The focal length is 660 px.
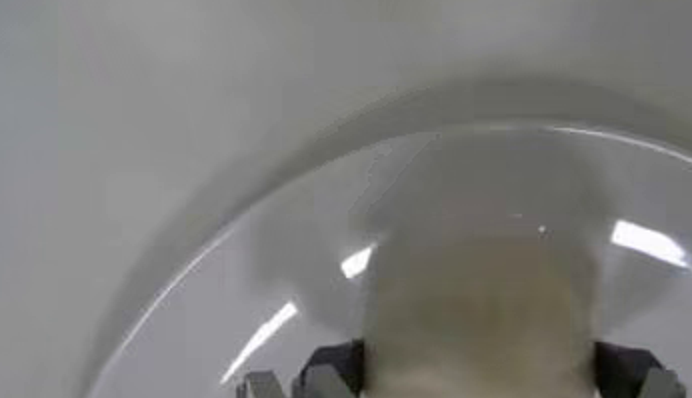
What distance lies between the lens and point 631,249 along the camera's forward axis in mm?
223

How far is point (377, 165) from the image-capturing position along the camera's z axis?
0.225 m

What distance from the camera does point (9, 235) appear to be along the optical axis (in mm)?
263

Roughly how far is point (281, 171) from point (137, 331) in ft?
0.241

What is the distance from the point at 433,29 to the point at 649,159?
3.68 inches

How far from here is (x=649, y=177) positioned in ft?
0.710

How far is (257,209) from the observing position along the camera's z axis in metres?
0.228

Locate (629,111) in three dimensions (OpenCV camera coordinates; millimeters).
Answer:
(108, -34, 236)

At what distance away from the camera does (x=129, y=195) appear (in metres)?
0.258

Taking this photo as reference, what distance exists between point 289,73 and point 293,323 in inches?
3.65

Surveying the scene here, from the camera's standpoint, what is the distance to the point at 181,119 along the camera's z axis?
0.257 meters

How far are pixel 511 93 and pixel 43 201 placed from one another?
0.179m

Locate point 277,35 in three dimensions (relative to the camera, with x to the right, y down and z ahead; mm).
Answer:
(-25, -62, 254)

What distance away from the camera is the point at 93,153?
0.856 feet

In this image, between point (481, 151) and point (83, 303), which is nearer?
point (481, 151)

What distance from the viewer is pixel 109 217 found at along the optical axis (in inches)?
10.19

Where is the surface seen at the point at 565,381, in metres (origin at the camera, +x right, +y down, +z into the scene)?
(0.073, 0.060, 0.208)

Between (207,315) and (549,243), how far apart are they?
12.1cm

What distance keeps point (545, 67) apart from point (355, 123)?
0.075m

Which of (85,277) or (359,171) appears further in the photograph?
(85,277)

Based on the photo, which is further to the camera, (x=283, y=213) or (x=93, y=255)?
(x=93, y=255)
